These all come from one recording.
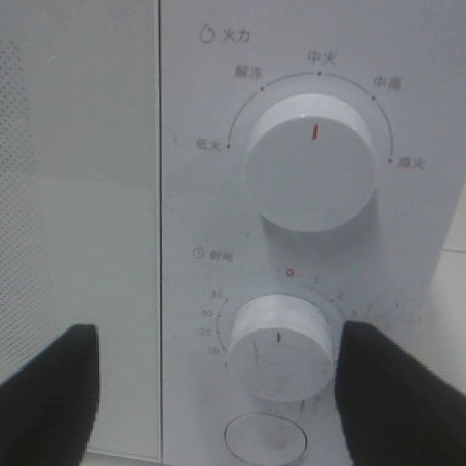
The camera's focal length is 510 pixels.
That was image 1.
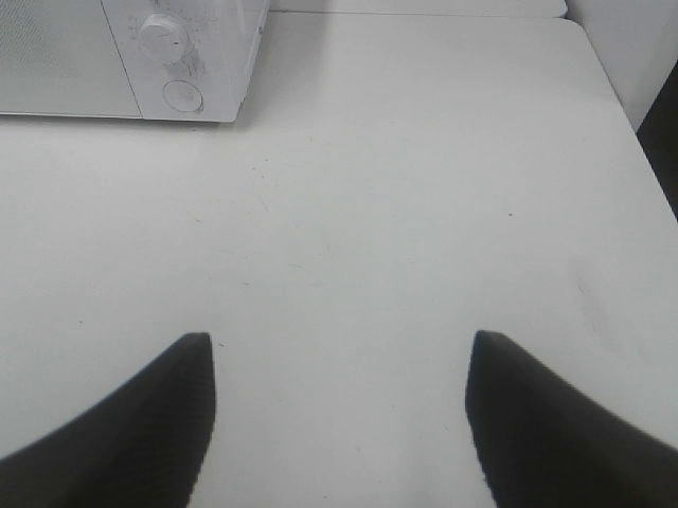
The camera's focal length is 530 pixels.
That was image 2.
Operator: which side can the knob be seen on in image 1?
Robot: Right.
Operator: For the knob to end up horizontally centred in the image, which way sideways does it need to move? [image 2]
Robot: Right.
